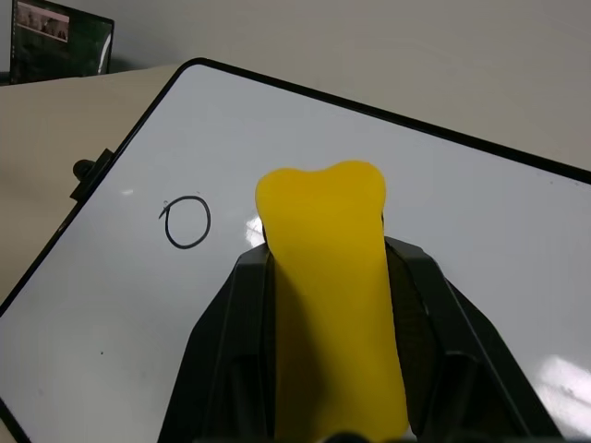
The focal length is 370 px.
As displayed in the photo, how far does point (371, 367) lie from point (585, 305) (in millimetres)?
76

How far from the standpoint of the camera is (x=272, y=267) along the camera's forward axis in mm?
90

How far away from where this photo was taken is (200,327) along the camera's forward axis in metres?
0.068

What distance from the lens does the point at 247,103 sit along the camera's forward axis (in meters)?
0.180

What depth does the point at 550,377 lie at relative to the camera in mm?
107

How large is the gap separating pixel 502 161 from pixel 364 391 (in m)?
0.098

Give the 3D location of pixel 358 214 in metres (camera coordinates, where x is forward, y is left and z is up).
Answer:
(0.094, -0.018, 0.002)

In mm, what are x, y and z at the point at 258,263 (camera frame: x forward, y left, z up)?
(85, 8, -10)

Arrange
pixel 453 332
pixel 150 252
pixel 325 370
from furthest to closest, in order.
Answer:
pixel 150 252 → pixel 325 370 → pixel 453 332

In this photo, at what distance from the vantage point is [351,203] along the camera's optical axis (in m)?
0.096

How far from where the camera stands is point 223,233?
0.159m

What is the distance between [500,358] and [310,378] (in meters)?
0.041

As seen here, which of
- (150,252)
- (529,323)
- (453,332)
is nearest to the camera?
(453,332)

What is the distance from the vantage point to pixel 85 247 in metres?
0.182

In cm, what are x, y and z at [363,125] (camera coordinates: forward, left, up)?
(15.4, -3.1, 4.0)

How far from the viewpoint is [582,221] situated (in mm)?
117

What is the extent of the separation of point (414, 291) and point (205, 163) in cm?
12.8

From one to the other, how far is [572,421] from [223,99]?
18.5cm

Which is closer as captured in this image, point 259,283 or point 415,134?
point 259,283

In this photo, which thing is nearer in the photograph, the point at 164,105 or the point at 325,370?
the point at 325,370

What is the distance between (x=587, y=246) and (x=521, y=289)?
0.080 ft

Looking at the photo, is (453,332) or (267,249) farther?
(267,249)

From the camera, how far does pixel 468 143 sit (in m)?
0.138
